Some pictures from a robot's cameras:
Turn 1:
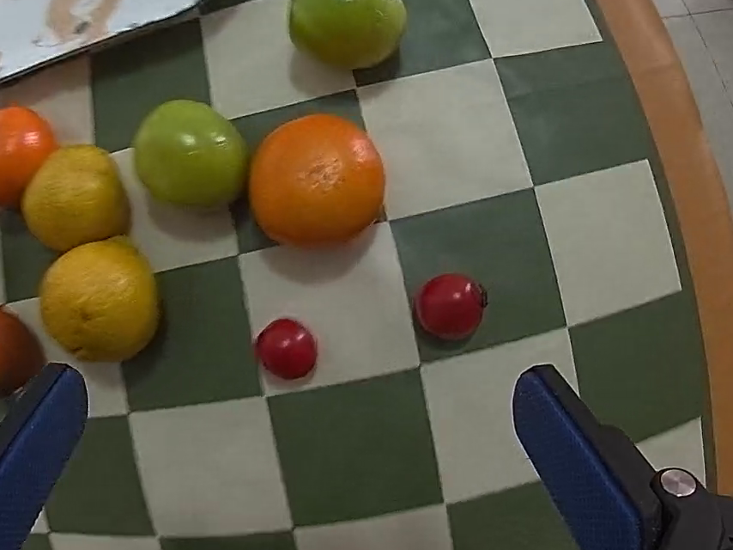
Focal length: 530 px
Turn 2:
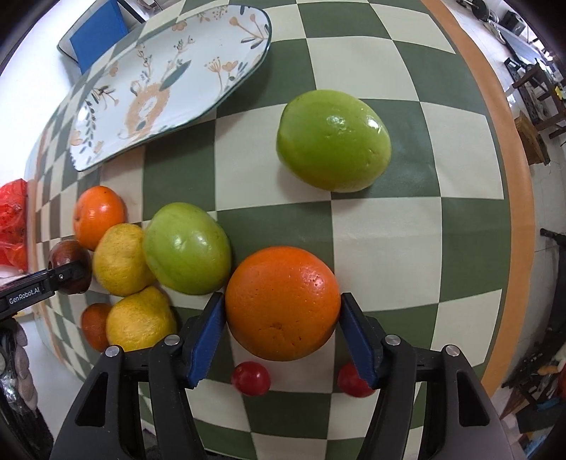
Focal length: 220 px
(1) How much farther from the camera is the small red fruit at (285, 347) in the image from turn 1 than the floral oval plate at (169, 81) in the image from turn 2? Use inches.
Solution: 3.7 in.
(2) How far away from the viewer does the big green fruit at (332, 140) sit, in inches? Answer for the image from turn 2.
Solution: 3.4 in.
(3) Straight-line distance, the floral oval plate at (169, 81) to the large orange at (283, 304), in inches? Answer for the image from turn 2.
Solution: 8.5 in.
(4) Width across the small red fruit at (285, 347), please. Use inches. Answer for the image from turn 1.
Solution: 1.2 in.
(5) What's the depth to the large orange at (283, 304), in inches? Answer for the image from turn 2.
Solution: 3.6 in.
